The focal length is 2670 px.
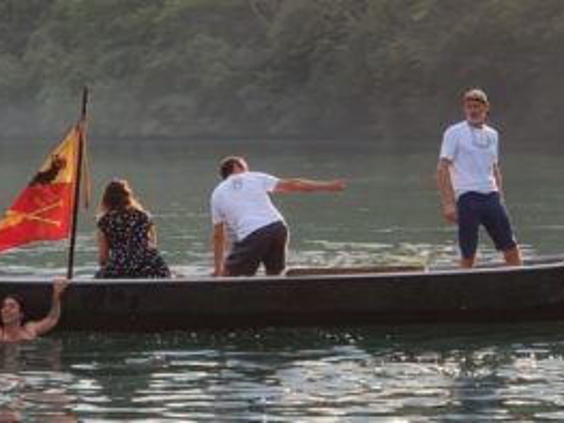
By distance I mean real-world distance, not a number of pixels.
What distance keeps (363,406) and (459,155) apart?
4986 millimetres

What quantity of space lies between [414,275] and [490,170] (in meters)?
1.44

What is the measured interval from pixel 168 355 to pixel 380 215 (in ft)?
74.7

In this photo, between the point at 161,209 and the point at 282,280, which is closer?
the point at 282,280

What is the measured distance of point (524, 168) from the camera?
218 ft

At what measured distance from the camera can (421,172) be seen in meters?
63.8

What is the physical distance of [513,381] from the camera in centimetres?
1811

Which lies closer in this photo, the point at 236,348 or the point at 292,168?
the point at 236,348

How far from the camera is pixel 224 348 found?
1995 centimetres

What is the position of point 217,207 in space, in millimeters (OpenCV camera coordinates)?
(-518, -35, 21541)

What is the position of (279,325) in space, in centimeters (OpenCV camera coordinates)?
(-2, 88, 2061)

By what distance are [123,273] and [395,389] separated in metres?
3.73

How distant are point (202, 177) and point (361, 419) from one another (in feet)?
158

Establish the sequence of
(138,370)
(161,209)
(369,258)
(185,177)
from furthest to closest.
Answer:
(185,177)
(161,209)
(369,258)
(138,370)

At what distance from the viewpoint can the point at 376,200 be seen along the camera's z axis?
4768 cm

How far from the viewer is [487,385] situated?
703 inches

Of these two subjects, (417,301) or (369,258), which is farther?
(369,258)

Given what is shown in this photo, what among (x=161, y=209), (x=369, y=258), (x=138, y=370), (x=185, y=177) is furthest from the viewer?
(x=185, y=177)

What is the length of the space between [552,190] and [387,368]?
33484 mm

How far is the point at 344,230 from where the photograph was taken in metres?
37.7

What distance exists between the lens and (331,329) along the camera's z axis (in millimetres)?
20891

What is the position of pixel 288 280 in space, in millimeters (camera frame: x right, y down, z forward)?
(48, 522, 20347)

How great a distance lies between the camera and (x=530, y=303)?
69.0 feet
